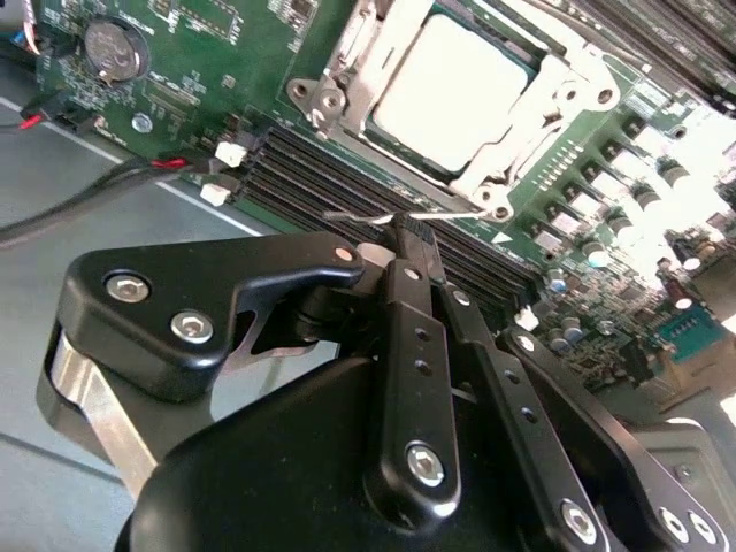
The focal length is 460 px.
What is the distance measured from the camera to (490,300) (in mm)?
214

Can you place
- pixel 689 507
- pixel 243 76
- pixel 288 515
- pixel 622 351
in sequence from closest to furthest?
pixel 288 515, pixel 689 507, pixel 243 76, pixel 622 351

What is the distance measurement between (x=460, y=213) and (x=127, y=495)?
14.9 cm

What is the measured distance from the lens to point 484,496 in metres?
0.071

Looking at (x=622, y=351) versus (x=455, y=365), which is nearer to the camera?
(x=455, y=365)

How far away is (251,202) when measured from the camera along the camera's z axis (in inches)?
7.91

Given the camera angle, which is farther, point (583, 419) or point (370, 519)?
point (583, 419)

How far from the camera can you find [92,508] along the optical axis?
0.107m

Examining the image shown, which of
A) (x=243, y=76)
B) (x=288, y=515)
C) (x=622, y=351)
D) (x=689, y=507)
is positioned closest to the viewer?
(x=288, y=515)

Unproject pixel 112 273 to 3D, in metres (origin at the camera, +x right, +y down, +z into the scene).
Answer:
(-0.043, 0.000, 0.076)

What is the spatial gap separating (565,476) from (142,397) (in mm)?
68

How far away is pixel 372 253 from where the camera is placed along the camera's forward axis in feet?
0.430

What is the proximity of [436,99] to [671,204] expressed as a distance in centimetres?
10.3

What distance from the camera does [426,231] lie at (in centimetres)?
15.9

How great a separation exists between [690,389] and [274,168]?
20.8cm

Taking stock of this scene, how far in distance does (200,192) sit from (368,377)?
148 millimetres

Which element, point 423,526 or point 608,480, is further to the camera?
point 608,480

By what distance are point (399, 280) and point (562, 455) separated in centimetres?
5.6

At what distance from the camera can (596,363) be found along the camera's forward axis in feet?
0.774

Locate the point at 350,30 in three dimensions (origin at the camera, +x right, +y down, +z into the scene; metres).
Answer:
(-0.006, -0.081, 0.151)

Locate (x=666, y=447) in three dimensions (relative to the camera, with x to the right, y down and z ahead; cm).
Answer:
(12.1, 7.1, 18.2)

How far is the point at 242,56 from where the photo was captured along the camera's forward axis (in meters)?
0.166

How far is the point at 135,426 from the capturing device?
0.212 ft
